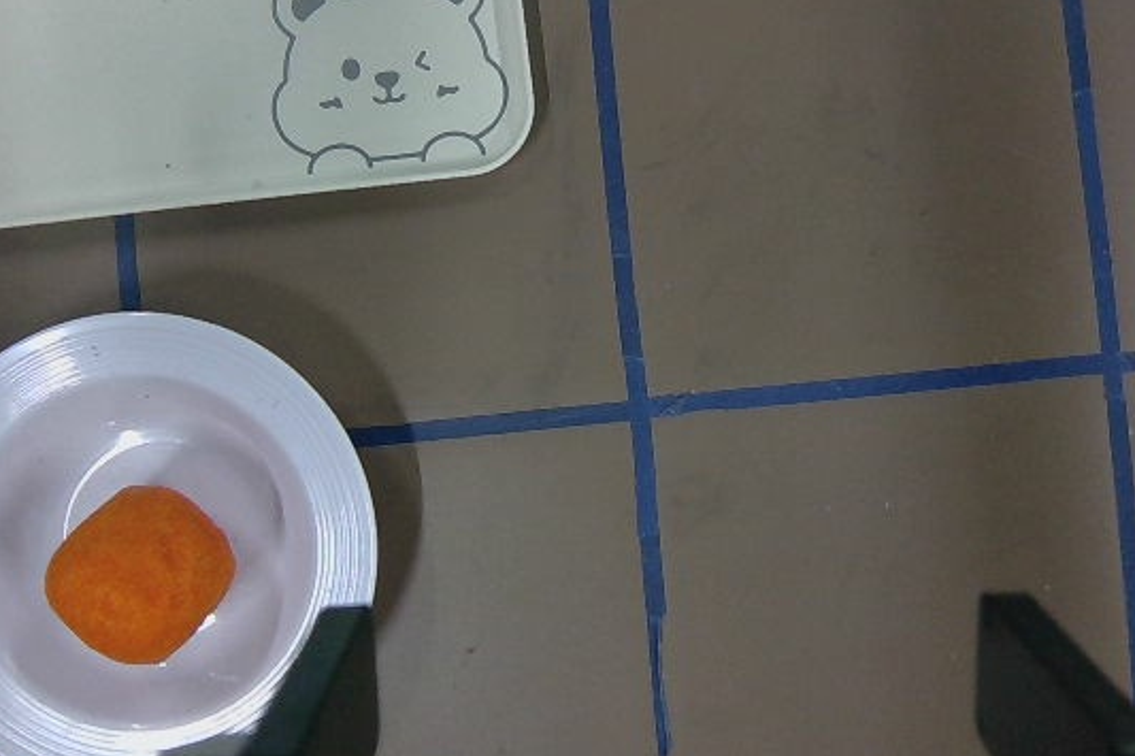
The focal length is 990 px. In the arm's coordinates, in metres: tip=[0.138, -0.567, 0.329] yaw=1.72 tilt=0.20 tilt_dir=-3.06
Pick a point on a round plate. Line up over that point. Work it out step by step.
Round plate: pixel (103, 403)
Spot straight below the gripper: (616, 438)
Error right in the image ≈ -0.243 m
Error up in the image ≈ 0.023 m
Image right, in the arm's axes = (cos(yaw), sin(yaw)) = (cos(1.72), sin(1.72)) = (-0.149, 0.989)
Image up, in the arm's axes = (-sin(yaw), cos(yaw)) = (-0.989, -0.149)
Move = error right × image right + error up × image up = -0.243 × (-0.149, 0.989) + 0.023 × (-0.989, -0.149) = (0.013, -0.244) m
Goal = tip + move = (0.138, -0.567) + (0.013, -0.244) = (0.151, -0.811) m
Distance to move = √(0.013² + (-0.244)²) = 0.244 m
Lined up before the move (within 0.02 m)? 0.244 ≥ 0.02, so no
